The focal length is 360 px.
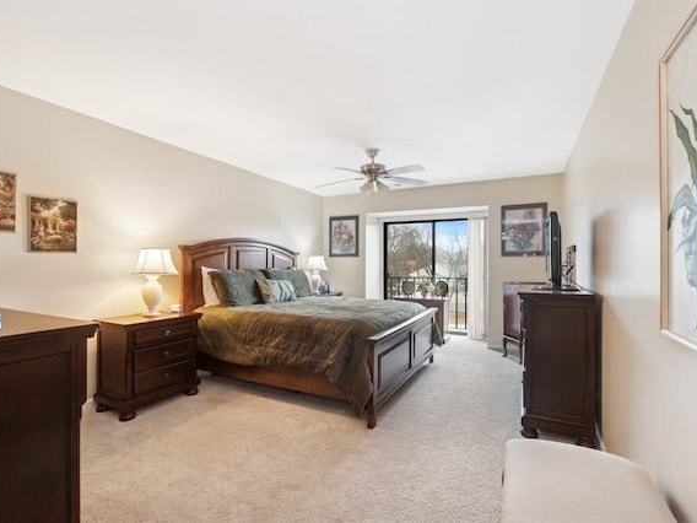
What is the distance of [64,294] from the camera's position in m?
2.98

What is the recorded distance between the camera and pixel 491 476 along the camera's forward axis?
218 centimetres

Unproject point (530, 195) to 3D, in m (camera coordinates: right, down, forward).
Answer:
(2.68, -0.97, 5.37)

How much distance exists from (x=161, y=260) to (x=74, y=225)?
0.76 metres

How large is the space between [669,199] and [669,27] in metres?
0.68

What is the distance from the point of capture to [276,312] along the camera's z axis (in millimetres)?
3494

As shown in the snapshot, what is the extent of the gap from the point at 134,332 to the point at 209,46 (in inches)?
90.2

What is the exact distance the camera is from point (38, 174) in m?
2.82

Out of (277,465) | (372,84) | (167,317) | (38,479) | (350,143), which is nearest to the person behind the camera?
(38,479)

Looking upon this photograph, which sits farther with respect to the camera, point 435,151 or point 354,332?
point 435,151

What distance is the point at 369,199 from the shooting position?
6.48 meters

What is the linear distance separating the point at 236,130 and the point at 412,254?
4.44m

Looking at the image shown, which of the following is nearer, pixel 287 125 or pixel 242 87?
pixel 242 87

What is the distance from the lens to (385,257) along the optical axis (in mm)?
7285

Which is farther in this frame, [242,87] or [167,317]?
[167,317]

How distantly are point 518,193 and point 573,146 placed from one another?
4.85 ft

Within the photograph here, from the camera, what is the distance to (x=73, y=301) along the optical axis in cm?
305

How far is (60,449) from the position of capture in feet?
4.32

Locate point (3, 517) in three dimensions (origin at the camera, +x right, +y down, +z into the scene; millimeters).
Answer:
(-1186, 878, 1180)

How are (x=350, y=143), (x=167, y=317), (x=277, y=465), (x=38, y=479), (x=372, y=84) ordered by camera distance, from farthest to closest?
(x=350, y=143), (x=167, y=317), (x=372, y=84), (x=277, y=465), (x=38, y=479)

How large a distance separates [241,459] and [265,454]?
0.53 ft

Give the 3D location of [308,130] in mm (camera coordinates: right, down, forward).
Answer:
(-401, -1302, 3548)

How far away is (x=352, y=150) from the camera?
414cm
